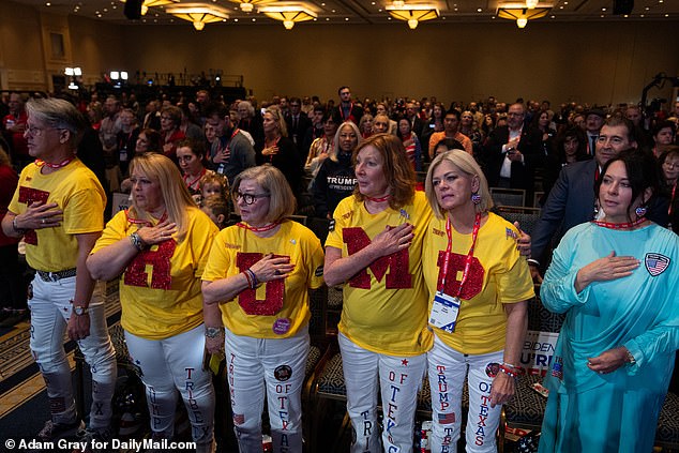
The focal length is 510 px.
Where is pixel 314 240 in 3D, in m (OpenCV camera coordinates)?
(-0.11, 0.06, 2.13)

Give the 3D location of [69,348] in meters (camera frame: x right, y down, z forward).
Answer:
(-2.00, 0.90, 3.75)

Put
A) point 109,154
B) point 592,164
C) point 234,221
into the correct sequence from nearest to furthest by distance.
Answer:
point 592,164 < point 234,221 < point 109,154

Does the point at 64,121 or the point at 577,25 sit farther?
the point at 577,25

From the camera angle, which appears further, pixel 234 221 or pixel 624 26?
pixel 624 26

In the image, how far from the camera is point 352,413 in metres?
2.12

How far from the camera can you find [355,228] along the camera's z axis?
201 centimetres

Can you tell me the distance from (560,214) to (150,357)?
229 centimetres

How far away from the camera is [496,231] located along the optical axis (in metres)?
1.80

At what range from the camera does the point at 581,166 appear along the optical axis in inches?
112

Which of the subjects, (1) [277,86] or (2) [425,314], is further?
(1) [277,86]

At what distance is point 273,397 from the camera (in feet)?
6.81

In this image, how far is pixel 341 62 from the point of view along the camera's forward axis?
2189 cm

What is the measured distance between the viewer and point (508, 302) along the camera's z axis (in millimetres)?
1791

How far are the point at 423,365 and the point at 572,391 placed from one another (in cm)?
55

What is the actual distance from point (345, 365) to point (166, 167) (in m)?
1.12

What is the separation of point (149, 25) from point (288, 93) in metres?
6.90

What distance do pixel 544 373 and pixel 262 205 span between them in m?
1.62

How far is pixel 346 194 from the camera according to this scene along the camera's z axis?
12.1 feet

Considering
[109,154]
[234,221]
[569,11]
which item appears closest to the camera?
[234,221]

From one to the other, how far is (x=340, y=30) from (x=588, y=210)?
20388mm

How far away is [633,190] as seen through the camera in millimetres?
1722

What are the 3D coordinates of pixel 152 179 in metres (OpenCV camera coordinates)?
(-0.77, -0.19, 2.10)
